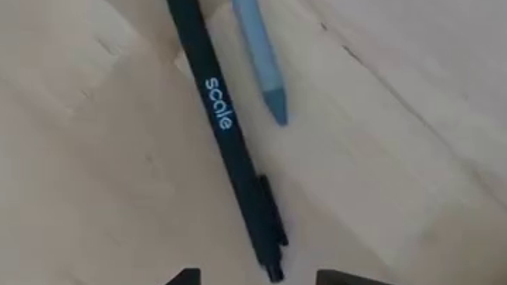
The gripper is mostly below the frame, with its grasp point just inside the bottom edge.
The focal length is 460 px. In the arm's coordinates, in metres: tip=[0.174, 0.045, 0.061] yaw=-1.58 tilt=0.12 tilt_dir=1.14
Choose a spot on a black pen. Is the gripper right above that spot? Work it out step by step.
Black pen: pixel (258, 208)
Going straight down, the gripper lands at: (269, 199)
Gap right in the image ≈ -0.004 m
Gap up in the image ≈ -0.003 m
Image right, in the arm's axes = (cos(yaw), sin(yaw)) = (cos(-1.58), sin(-1.58)) = (-0.009, -1.000)
Image up, in the arm's axes = (-sin(yaw), cos(yaw)) = (1.000, -0.009)
Move = gap right * image right + gap up * image up = -0.004 * (-0.009, -1.000) + (-0.003) * (1.000, -0.009) = (-0.003, 0.004) m
New position = tip + move = (0.174, 0.045) + (-0.003, 0.004) = (0.171, 0.049) m
Distance to move = sqrt((-0.003)^2 + 0.004^2) = 0.005 m
Lined up (within 0.02 m)? 0.005 < 0.02, so yes
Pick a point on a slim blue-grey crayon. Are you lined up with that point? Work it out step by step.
Slim blue-grey crayon: pixel (268, 59)
Going straight down, the gripper lands at: (269, 199)
Gap right in the image ≈ -0.002 m
Gap up in the image ≈ 0.051 m
Image right, in the arm's axes = (cos(yaw), sin(yaw)) = (cos(-1.58), sin(-1.58)) = (-0.009, -1.000)
Image up, in the arm's axes = (-sin(yaw), cos(yaw)) = (1.000, -0.009)
Move = gap right * image right + gap up * image up = -0.002 * (-0.009, -1.000) + 0.051 * (1.000, -0.009) = (0.051, 0.002) m
New position = tip + move = (0.174, 0.045) + (0.051, 0.002) = (0.225, 0.047) m
Distance to move = sqrt(0.051^2 + 0.002^2) = 0.051 m
Lined up (within 0.02 m)? 0.051 >= 0.02, so no
